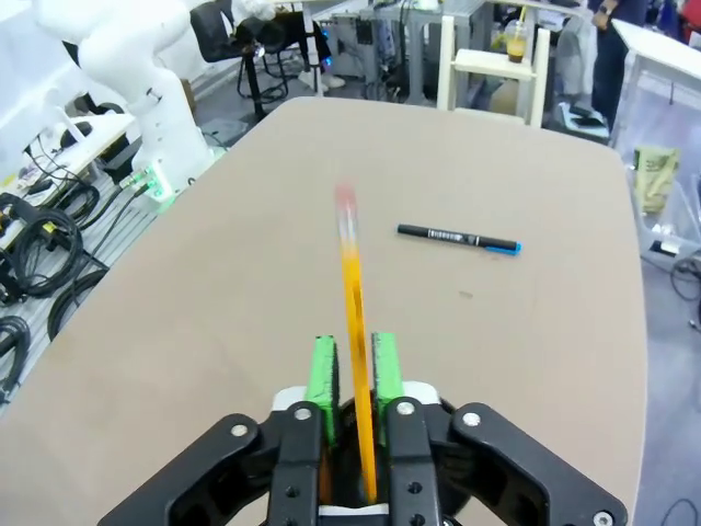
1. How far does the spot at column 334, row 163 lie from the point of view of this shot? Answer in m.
0.526 m
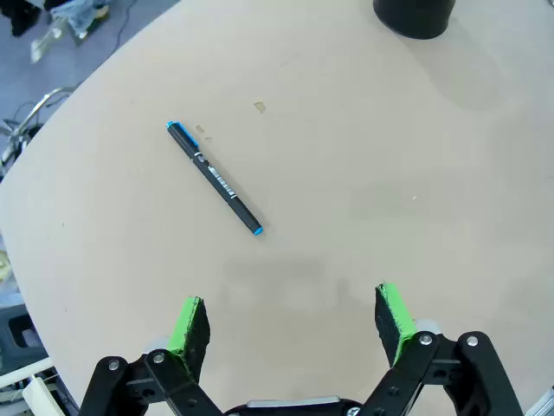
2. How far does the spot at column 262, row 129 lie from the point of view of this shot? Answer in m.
0.262 m
